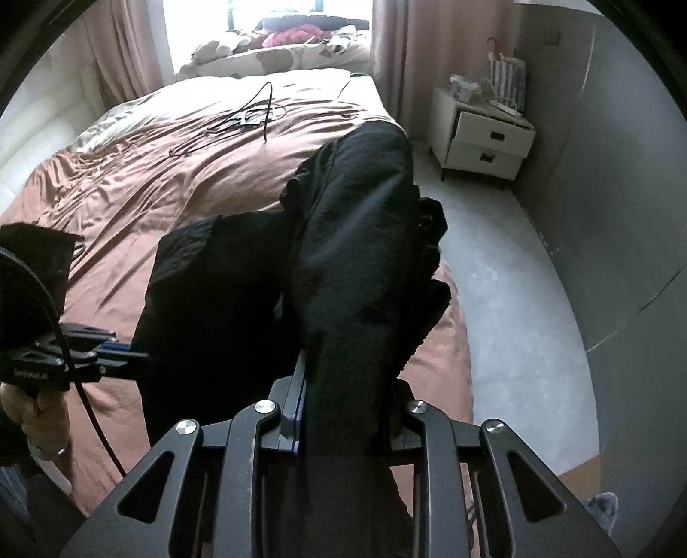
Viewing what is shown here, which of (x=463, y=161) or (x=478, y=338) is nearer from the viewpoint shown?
(x=478, y=338)

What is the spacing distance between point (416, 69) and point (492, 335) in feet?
4.61

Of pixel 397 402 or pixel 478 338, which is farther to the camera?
pixel 478 338

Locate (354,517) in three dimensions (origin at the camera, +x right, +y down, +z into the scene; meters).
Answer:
(0.003, 0.064, 0.060)

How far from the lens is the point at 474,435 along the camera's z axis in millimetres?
66

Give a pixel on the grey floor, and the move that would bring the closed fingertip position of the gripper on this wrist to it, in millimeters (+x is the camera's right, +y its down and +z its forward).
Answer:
(515,301), offset (691, -9, 815)

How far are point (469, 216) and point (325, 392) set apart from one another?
134.4cm

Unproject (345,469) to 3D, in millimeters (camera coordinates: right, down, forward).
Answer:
(1, 50, 67)

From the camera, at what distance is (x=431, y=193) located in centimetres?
126.6

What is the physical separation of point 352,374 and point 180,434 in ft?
0.18

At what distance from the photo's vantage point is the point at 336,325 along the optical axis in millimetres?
90

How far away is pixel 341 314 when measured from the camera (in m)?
0.09

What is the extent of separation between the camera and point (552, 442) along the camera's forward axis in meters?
0.60

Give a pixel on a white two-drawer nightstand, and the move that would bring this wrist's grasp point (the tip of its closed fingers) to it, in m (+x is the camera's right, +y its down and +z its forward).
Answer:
(485, 142), offset (0.749, -0.830, 1.010)

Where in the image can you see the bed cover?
[150, 180]

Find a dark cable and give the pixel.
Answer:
(249, 116)

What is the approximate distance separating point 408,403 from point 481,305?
3.189ft

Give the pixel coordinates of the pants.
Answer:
(365,215)

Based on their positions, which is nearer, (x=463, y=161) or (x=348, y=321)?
(x=348, y=321)

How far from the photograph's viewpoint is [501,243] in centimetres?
112.0

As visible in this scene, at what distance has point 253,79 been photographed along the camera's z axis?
97.0 cm

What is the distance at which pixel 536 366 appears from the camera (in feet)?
2.57
